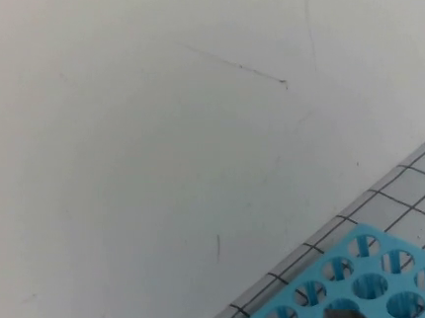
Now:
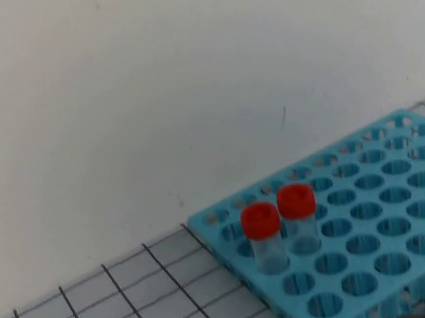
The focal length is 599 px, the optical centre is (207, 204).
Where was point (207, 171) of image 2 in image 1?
out of view
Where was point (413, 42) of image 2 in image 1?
[362, 127]
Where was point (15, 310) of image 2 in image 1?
out of view
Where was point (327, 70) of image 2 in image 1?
[266, 183]
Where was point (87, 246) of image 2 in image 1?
out of view
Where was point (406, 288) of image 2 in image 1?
out of view
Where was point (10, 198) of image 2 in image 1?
out of view
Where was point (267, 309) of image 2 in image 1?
out of view
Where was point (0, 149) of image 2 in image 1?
out of view
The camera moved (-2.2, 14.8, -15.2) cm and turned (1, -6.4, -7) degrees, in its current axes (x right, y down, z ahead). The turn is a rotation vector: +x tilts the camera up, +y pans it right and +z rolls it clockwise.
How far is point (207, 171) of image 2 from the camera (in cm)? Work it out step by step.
Match in image 1: out of view, so can't triangulate
Estimated depth: about 63.8 cm
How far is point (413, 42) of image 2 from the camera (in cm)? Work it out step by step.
Match in image 1: (362, 127)
Lens distortion: small
Corrected for the turn = (362, 127) rotated by (-1, 6.4, 7) degrees = (443, 159)
Disparity in y = 159 - 42 = 117 px
Pixels from centre = 159 - 204 = -45 px
Depth = (focal length * move down - pixels from centre * move ahead) / disparity = (599 * 14.8 - (-45) * (-15.2)) / 117 = (8865.2 - 684) / 117 = 8181.2 / 117 = 69.9 cm
